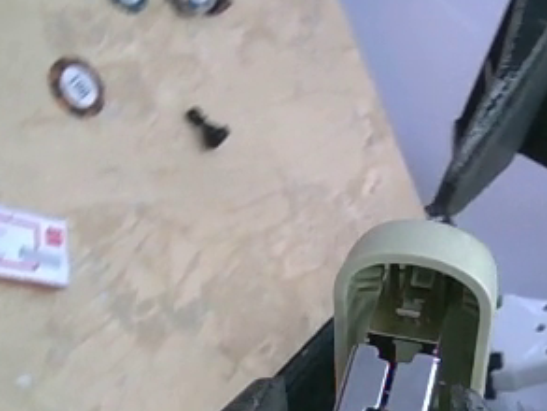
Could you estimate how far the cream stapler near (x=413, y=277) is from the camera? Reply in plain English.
15.0 cm or so.
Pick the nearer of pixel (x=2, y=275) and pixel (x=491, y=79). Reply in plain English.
pixel (x=491, y=79)
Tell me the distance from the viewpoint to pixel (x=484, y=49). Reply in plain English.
Somewhere near 81.6 cm.
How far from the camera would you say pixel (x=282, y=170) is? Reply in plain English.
Close to 69.9 cm.
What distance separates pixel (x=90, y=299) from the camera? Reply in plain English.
Pixel (x=90, y=299) sits about 50.9 cm away.
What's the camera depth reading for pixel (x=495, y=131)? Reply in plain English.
Roughly 19.8 cm from the viewpoint.
